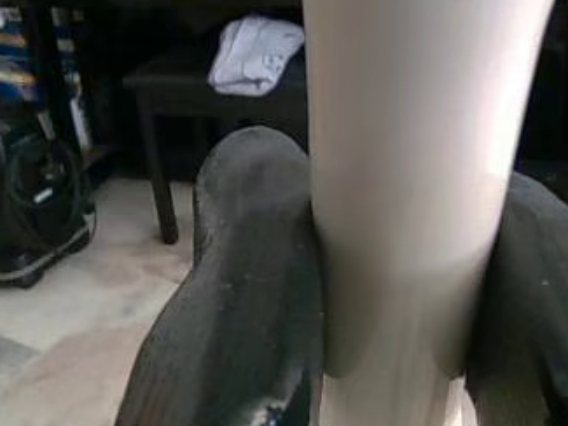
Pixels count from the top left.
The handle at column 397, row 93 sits 0.062 metres from the camera.
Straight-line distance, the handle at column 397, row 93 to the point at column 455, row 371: 0.043 metres.
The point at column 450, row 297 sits 0.078 metres from the camera.
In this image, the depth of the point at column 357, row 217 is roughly 0.072 metres.
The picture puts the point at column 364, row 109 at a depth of 0.064 metres.
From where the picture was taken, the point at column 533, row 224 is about 0.079 metres away.
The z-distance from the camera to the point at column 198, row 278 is 0.077 metres.
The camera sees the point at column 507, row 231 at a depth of 0.080 metres.
